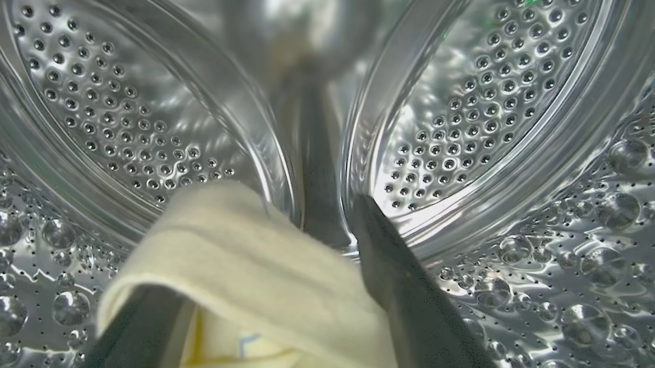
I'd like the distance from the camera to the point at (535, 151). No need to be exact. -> Approximately 29cm.
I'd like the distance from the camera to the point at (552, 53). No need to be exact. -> Approximately 26cm.
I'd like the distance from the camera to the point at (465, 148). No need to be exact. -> Approximately 30cm.
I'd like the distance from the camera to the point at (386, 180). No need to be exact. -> Approximately 31cm.
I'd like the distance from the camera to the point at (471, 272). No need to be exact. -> Approximately 31cm.
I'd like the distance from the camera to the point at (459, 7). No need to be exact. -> Approximately 23cm.
